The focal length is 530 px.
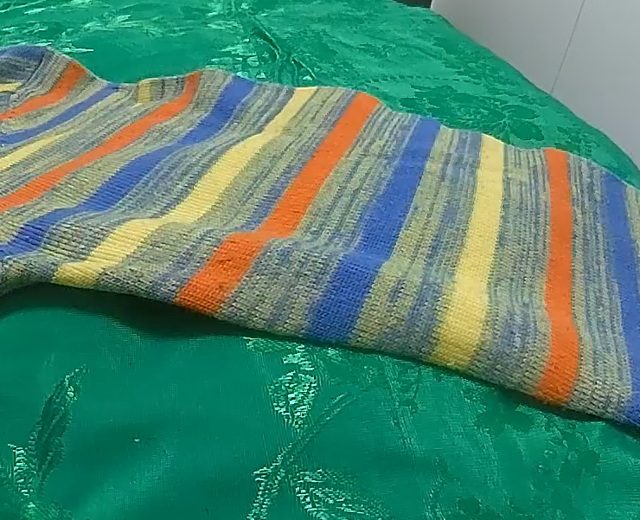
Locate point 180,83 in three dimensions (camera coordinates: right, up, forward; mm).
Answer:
(-58, 78, 217)

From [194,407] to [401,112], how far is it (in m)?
0.147

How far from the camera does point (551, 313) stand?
0.137 m

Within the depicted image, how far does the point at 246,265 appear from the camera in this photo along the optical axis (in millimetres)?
127

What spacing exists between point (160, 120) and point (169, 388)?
126mm

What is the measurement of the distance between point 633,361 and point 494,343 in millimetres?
47

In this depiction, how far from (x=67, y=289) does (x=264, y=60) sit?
0.188 meters

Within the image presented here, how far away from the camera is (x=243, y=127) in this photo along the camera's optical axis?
189 millimetres

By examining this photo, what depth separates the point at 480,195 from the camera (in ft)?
0.556

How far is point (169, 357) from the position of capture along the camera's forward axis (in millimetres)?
111

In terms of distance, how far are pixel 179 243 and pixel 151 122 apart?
8.6cm

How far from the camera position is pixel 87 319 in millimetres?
117

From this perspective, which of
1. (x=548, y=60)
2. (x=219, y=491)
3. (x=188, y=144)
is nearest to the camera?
(x=219, y=491)

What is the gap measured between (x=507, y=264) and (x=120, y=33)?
291 mm

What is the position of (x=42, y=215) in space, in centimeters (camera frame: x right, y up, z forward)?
(-7.9, 1.6, 14.0)

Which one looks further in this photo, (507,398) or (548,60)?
(548,60)

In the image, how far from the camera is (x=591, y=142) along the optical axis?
0.237 meters

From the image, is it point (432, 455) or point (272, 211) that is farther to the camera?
point (272, 211)

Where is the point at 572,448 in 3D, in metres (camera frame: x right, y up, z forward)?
(0.061, -0.041, 0.110)

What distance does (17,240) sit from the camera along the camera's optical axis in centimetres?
13.2

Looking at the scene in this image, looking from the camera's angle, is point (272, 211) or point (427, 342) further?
point (272, 211)

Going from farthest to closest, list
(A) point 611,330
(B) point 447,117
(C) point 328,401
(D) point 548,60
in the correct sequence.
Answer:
(D) point 548,60
(B) point 447,117
(A) point 611,330
(C) point 328,401

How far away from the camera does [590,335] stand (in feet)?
0.437
